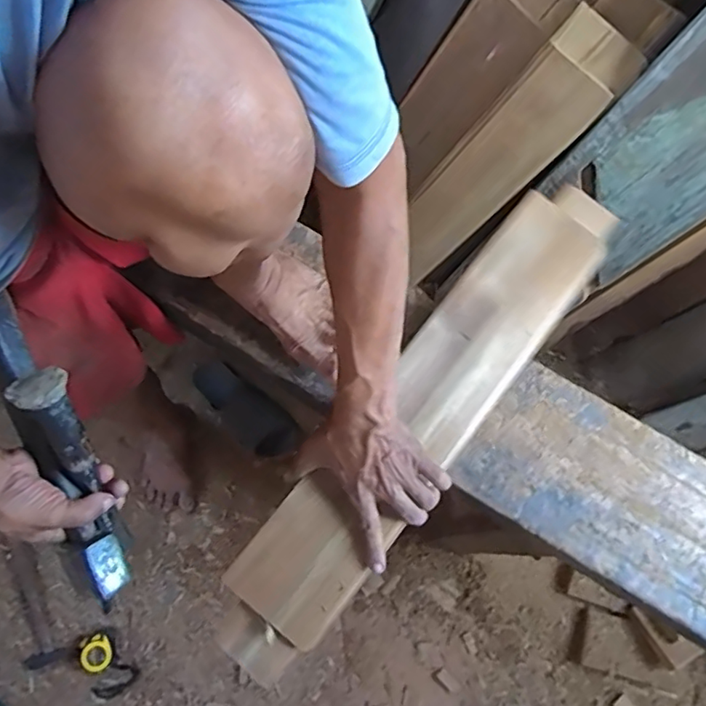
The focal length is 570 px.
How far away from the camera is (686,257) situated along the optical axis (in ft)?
2.87

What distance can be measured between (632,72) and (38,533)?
0.85 metres

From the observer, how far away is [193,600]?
1.16m

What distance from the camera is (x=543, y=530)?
655 mm

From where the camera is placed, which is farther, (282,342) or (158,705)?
(158,705)

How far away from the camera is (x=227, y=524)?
1.22 m

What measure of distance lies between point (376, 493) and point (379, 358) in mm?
154

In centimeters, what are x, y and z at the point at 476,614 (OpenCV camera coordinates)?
(25.0, 53.0, 115.8)

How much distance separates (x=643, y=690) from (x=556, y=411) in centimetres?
76.9

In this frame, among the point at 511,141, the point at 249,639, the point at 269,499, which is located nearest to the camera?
the point at 249,639

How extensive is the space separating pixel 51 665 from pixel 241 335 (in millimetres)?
892

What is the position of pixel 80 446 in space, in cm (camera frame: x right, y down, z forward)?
(-25.6, 8.8, 53.3)

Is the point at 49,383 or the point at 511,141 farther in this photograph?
the point at 511,141

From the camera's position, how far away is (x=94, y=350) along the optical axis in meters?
0.67

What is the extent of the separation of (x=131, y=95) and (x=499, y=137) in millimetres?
681

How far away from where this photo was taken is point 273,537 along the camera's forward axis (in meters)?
0.60

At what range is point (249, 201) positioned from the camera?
284mm

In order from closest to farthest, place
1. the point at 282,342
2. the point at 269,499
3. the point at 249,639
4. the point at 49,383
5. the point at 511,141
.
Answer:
1. the point at 49,383
2. the point at 249,639
3. the point at 282,342
4. the point at 511,141
5. the point at 269,499

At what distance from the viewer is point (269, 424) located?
3.990ft

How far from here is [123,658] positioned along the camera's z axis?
111.2cm

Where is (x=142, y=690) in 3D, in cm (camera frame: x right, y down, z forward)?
(-40.6, 65.2, 110.0)

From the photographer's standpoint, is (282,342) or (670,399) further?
(670,399)

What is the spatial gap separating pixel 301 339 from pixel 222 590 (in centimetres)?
76.2
